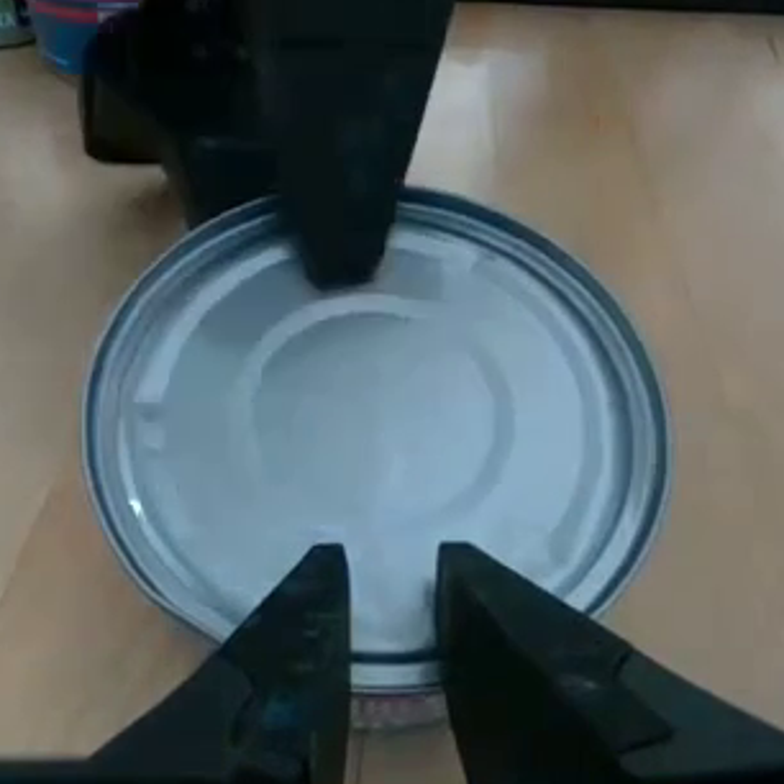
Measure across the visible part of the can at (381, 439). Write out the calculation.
Actual size ≈ 8.4 cm
Opposite edges: (129, 293), (625, 581)
Size in pixels = √((625 − 129)² + (581 − 293)²) = 574 px
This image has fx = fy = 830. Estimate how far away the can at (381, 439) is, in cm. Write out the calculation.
Distance = focal length × actual size / size in pixels = 830 × 8.4 / 574 = 12.1 cm
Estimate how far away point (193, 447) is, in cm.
12.1
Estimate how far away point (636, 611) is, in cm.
16.9
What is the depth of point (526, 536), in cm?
11.7
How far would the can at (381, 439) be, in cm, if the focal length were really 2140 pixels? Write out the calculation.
Distance = focal length × actual size / size in pixels = 2140 × 8.4 / 574 = 31.3 cm
